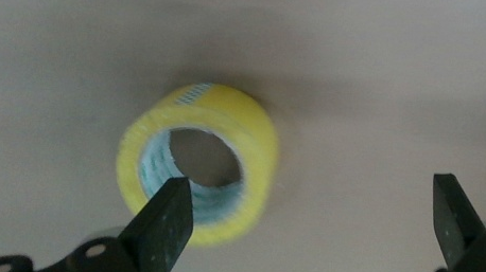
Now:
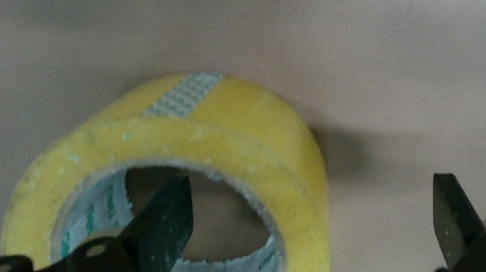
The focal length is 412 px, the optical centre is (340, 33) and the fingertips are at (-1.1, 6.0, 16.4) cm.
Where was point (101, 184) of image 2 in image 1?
[157, 140]
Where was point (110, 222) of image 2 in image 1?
[162, 164]
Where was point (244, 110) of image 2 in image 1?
[221, 99]
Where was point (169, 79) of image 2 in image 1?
[183, 87]
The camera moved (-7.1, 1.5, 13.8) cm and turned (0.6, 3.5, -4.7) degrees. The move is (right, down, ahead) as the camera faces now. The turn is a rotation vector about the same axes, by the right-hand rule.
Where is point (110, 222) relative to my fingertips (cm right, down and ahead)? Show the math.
In image 1: (162, 164)
Lens distortion: small
With the camera's turn undone = (162, 164) rotated by (-0.6, -3.5, 4.7) degrees = (120, 156)
Shift in y = 156 - 222 = -66 px
Pixels from centre = 156 - 33 = 123 px
Depth = (focal length · move down - pixels from centre · move ahead) / shift = (412 · 1.5 - 123 · 13.8) / (-66) = (618 - 1697.4) / (-66) = -1079.4 / (-66) = 16.4 cm
Right of the camera ≈ -9.2 cm
Down from the camera ≈ 7.7 cm
From the fingertips = (right, down, depth) - fingertips = (-9.2, 7.7, 16.4) - (-1.1, 6.0, 16.4) = (-8.1, 1.7, 0.0) cm
Would the fingertips close on that exact spot? no
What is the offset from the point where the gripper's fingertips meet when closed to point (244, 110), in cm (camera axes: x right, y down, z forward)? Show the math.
In image 1: (221, 99)
Lens distortion: small
With the camera's turn undone = (221, 99) rotated by (-0.6, -3.5, 4.7) degrees = (188, 94)
Shift in x = 188 - 244 = -56 px
Pixels from centre = 188 - 340 = -152 px
Depth = (focal length · move right - pixels from centre · move ahead) / shift = (412 · (-7.1) - (-152) · 13.8) / (-56) = (-2925.2 - (-2097.6)) / (-56) = -827.6 / (-56) = 14.8 cm
Right of the camera = (x - centre x) · depth / focal length = (244 - 340) · 14.8 / 412 = -3.4 cm
Down from the camera = (y - centre y) · depth / focal length = (110 - 33) · 14.8 / 412 = 2.8 cm
From the fingertips = (right, down, depth) - fingertips = (-3.4, 2.8, 14.8) - (-1.1, 6.0, 16.4) = (-2.3, -3.2, -1.6) cm
Would the fingertips close on that exact spot? no
